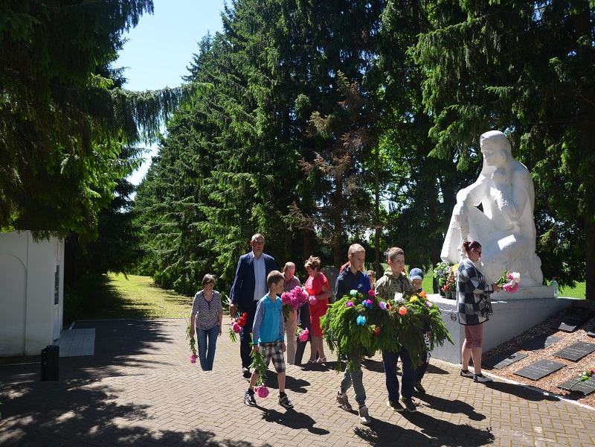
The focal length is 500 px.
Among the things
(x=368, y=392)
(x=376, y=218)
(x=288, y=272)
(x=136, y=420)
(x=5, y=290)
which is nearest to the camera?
(x=136, y=420)

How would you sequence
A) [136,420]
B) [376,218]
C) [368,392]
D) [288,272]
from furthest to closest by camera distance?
1. [376,218]
2. [288,272]
3. [368,392]
4. [136,420]

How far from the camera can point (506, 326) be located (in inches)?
331

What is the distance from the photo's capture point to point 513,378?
712cm

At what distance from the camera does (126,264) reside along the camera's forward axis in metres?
23.8

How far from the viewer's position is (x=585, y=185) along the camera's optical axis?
34.3 ft

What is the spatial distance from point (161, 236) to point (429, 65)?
75.9ft

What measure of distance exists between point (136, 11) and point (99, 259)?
17.0 meters

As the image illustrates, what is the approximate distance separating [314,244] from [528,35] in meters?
9.97

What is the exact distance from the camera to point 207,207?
2322 centimetres

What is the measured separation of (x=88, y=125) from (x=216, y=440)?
4.21 metres

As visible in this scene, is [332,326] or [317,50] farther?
[317,50]

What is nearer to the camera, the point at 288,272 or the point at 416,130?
the point at 288,272

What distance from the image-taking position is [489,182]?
9.38 metres

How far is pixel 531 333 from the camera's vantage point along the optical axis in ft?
27.8

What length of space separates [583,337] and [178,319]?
14.4 metres

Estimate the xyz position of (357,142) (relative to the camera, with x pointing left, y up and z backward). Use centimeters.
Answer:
(-187, 252, -1571)

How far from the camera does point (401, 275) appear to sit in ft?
18.8

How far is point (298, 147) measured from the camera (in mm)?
18234

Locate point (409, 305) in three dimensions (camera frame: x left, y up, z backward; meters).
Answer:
(-1.19, -0.87, -5.34)

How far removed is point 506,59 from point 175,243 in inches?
874

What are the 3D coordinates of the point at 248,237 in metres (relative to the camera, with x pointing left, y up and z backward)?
(1.96, -0.54, -19.89)

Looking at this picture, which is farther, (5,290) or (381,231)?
(381,231)
